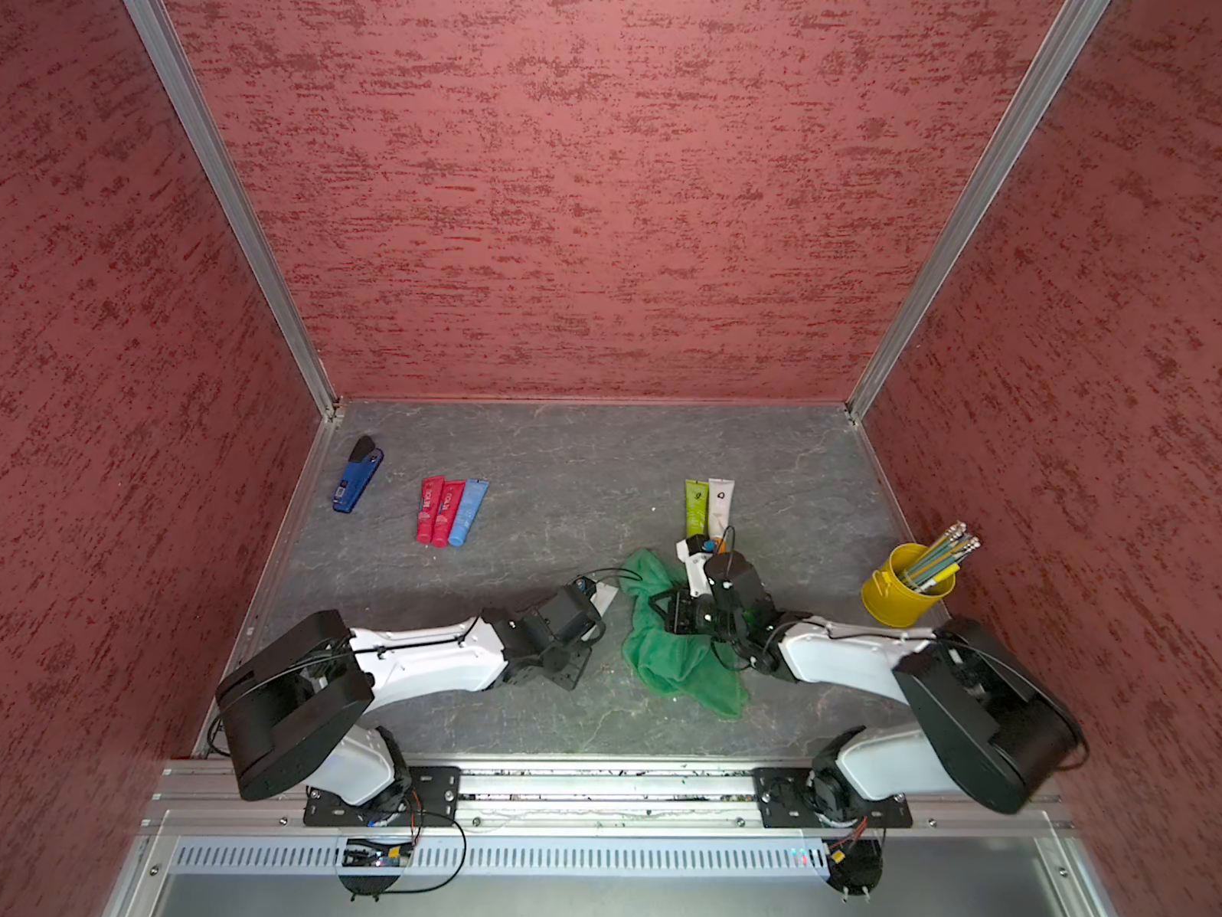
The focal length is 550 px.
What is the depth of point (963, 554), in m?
0.830
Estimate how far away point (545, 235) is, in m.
0.955
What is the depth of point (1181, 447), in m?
0.611
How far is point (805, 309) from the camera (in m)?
1.074
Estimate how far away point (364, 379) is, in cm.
122.6
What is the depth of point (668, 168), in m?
0.867
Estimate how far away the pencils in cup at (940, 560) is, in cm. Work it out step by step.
Edges: (911, 587), (969, 533)
Actual size ≈ 11.6 cm
Apparent size = √((969 - 911)² + (587 - 533)²) = 79 px
Distance from the camera = focal length · actual size / apparent size = 550 · 11.6 / 79 = 80.8 cm
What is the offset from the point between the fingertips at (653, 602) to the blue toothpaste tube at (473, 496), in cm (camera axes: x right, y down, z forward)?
-32.1, -16.3, 14.6
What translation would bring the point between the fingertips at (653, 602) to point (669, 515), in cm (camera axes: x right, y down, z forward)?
5.2, -12.9, 14.1
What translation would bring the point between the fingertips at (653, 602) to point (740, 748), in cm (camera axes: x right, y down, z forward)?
10.9, 18.2, -11.1
